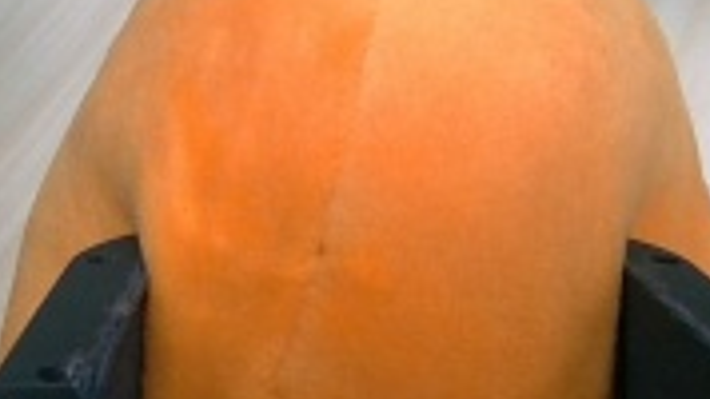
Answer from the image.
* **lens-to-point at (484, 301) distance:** 8.2 centimeters.
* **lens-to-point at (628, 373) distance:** 9.1 centimeters.
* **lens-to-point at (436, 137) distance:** 8.4 centimeters.
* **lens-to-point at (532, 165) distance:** 8.5 centimeters.
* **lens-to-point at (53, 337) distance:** 7.3 centimeters.
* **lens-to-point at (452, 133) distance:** 8.4 centimeters.
